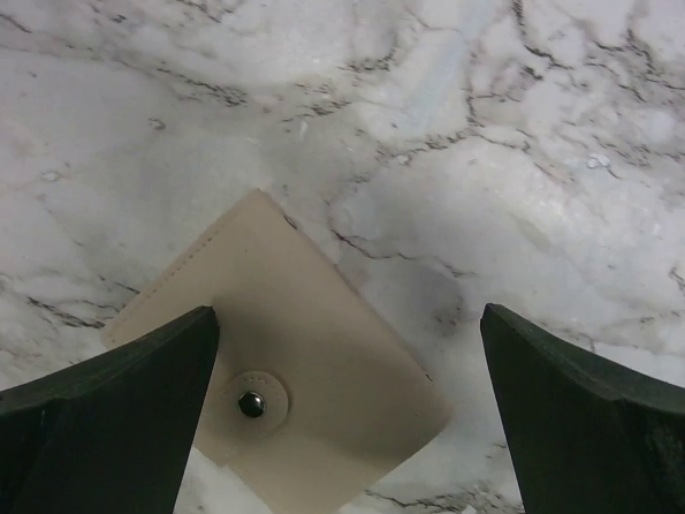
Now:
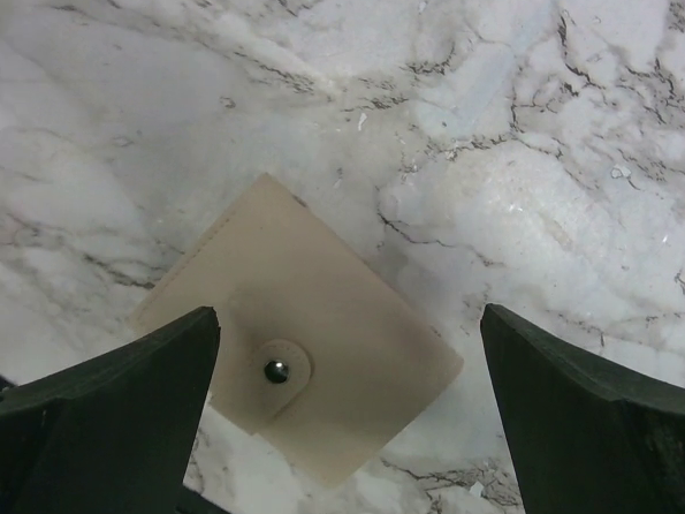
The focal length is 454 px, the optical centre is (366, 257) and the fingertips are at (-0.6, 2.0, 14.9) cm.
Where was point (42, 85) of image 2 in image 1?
out of view
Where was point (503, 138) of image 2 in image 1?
[462, 135]
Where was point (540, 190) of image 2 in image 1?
[508, 189]
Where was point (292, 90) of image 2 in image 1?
[224, 104]
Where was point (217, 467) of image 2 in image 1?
[192, 506]
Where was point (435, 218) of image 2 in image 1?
[395, 229]
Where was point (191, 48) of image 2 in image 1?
[111, 69]
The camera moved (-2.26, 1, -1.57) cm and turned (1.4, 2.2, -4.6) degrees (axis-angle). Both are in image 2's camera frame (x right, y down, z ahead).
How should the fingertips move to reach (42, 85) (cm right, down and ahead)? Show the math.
Match in image 1: out of view, so can't triangulate
Depth by eye ≈ 16.9 cm
Right of the camera ≈ -12.3 cm
Down from the camera ≈ -6.5 cm
From the fingertips = (right, down, depth) - fingertips = (-12.3, -6.5, 16.9) - (-0.6, 2.0, 14.9) = (-11.7, -8.5, 2.0) cm
If I closed now, would that point be between the fingertips? no
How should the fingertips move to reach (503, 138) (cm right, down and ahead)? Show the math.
Match in image 1: (462, 135)
Lens distortion: small
With the camera's turn undone = (462, 135) rotated by (-1.4, -2.2, 4.6) degrees = (452, 155)
Shift in x = 452 - 503 = -51 px
Pixels from centre = 452 - 366 = 86 px
Depth = (focal length * move right - pixels from centre * move ahead) / shift = (454 * (-2.26) - 86 * (-1.57)) / (-51) = (-1026.04 - (-135.02)) / (-51) = -891.02 / (-51) = 17.5 cm
Right of the camera = (x - centre x) * depth / focal length = (503 - 366) * 17.5 / 454 = 5.3 cm
Down from the camera = (y - centre y) * depth / focal length = (138 - 257) * 17.5 / 454 = -4.6 cm
From the fingertips = (right, down, depth) - fingertips = (5.3, -4.6, 17.5) - (-0.6, 2.0, 14.9) = (5.9, -6.6, 2.6) cm
If I closed now, would that point be between the fingertips? no
